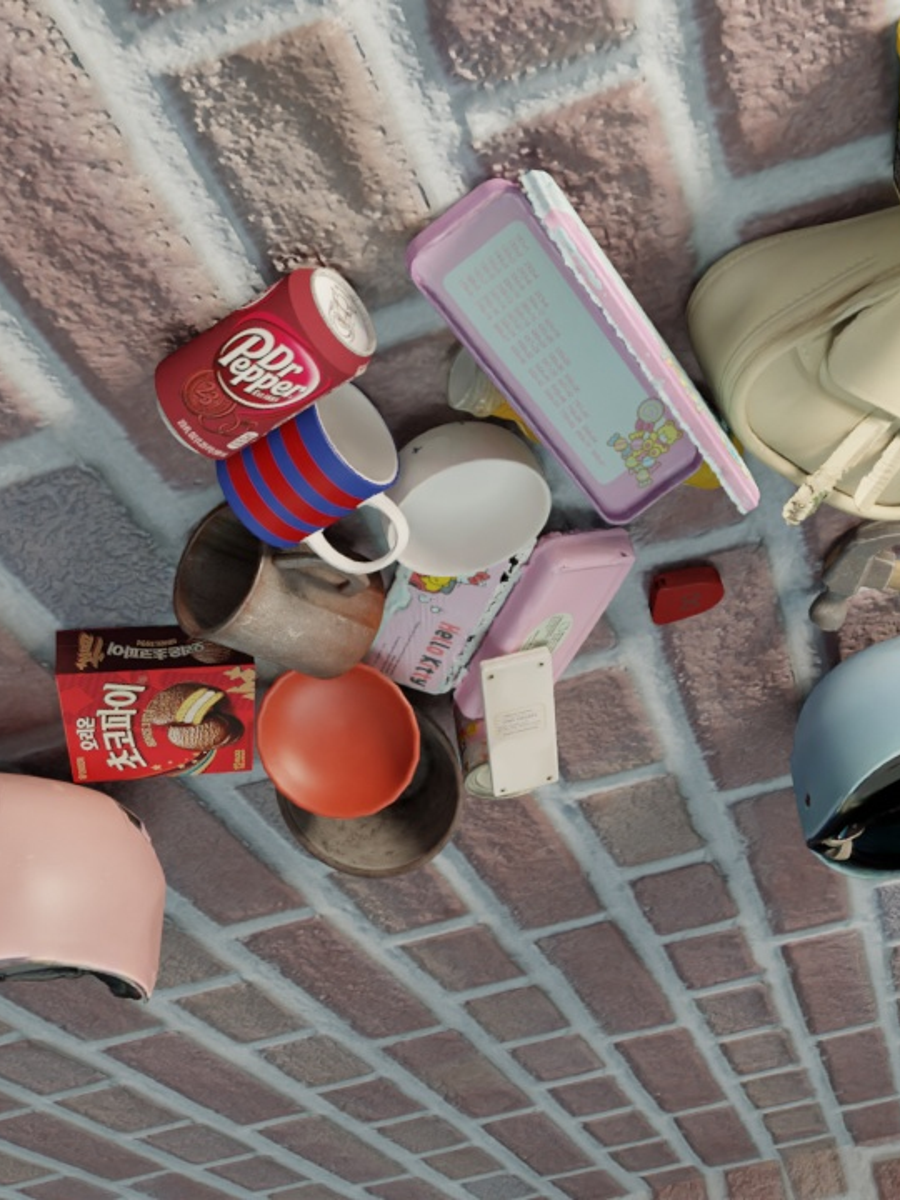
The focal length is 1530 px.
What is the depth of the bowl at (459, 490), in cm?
93.3
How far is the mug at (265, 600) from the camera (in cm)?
96.0
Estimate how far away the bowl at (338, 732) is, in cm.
111.6
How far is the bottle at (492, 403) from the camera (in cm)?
89.9
